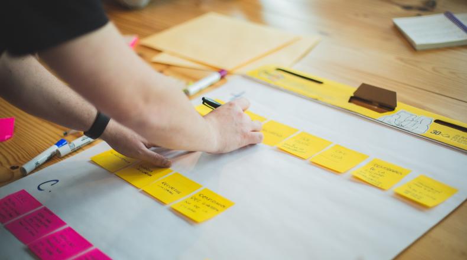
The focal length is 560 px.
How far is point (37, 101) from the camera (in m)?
0.88
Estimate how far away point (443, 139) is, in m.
0.88
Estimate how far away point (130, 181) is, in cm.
86.8
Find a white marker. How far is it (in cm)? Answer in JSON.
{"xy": [41, 158], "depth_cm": 92.4}
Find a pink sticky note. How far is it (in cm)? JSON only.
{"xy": [35, 225], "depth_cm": 80.4}
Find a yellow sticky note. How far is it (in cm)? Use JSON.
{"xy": [425, 191], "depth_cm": 78.7}
